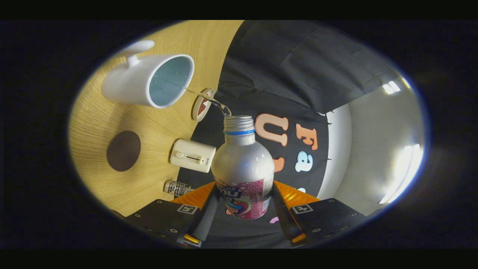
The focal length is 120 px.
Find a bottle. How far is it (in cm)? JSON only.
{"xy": [243, 161], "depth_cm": 10.3}
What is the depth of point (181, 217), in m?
0.061
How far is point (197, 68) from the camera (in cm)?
31.4
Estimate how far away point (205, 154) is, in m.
0.467
